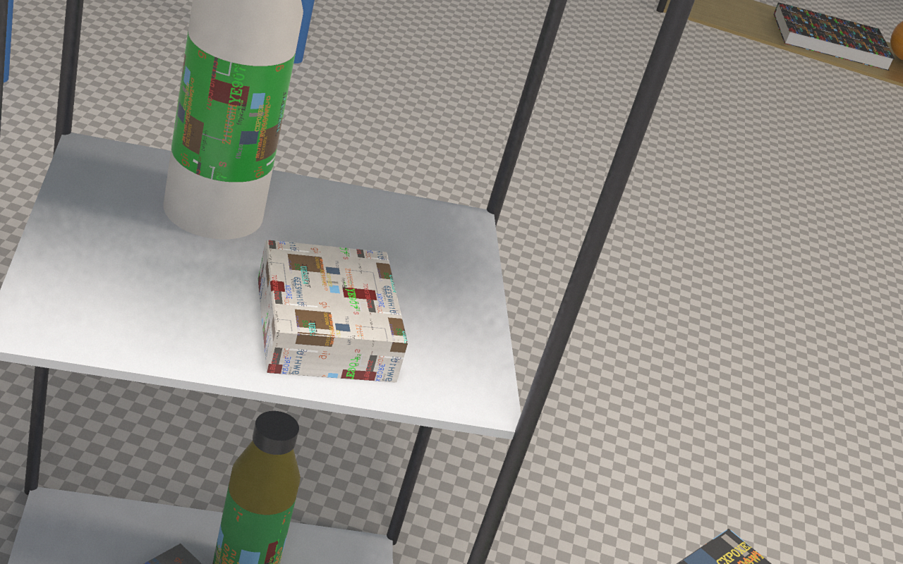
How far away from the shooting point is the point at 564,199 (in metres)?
1.58

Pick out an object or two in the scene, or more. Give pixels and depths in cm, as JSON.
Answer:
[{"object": "bottle", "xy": [261, 494], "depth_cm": 90.6}]

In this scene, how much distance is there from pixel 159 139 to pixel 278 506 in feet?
2.19

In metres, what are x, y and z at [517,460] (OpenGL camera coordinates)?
(0.035, -0.095, -0.707)

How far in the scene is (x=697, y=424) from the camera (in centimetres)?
128.3

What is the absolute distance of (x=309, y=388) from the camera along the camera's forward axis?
2.264 feet

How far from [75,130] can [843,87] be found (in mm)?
1225

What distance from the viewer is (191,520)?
40.06 inches

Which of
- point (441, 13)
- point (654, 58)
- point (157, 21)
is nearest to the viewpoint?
point (654, 58)

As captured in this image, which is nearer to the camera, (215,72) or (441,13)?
(215,72)

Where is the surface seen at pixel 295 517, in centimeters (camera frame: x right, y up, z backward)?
(-12.4, -18.7, -105.4)

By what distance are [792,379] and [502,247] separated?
0.34 metres

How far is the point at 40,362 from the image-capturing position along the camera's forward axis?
0.66 m

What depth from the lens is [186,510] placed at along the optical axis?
1025 mm

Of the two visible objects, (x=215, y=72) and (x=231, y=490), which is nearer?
(x=215, y=72)

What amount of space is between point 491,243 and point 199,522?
1.139 feet

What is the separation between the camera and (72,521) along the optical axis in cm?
98.8

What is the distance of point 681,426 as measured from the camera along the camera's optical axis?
4.178 feet
